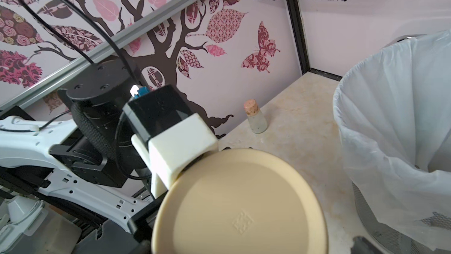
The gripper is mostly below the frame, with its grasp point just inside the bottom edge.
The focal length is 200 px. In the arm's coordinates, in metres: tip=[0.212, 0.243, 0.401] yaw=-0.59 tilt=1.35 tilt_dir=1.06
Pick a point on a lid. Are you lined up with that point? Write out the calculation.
Lid: pixel (241, 243)
Where the gripper would land if lowered straight down: (254, 251)
Gap right in the picture: about -0.002 m
Gap up in the picture: about -0.001 m
Picture right, in the arm's axes = (cos(yaw), sin(yaw)) = (cos(-0.59), sin(-0.59)) = (0.831, -0.556)
Picture up, in the arm's axes = (-sin(yaw), cos(yaw)) = (0.556, 0.831)
Move = gap right * picture right + gap up * picture up = -0.002 * (0.831, -0.556) + (-0.001) * (0.556, 0.831) = (-0.002, 0.000) m
New position = tip + move = (0.212, 0.243) + (-0.002, 0.000) = (0.210, 0.243) m
Distance to move = sqrt((-0.002)^2 + 0.000^2) = 0.002 m
Lined up (within 0.02 m)? 0.002 < 0.02, so yes
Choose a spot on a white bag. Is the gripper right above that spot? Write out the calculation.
White bag: pixel (441, 105)
Where the gripper would land if lowered straight down: (254, 251)
Gap right in the picture: about 0.272 m
Gap up in the picture: about 0.255 m
Picture right, in the arm's axes = (cos(yaw), sin(yaw)) = (cos(-0.59), sin(-0.59)) = (0.831, -0.556)
Picture up, in the arm's axes = (-sin(yaw), cos(yaw)) = (0.556, 0.831)
Move = gap right * picture right + gap up * picture up = 0.272 * (0.831, -0.556) + 0.255 * (0.556, 0.831) = (0.368, 0.061) m
New position = tip + move = (0.212, 0.243) + (0.368, 0.061) = (0.580, 0.304) m
Distance to move = sqrt(0.368^2 + 0.061^2) = 0.373 m
Lined up (within 0.02 m)? 0.373 >= 0.02, so no
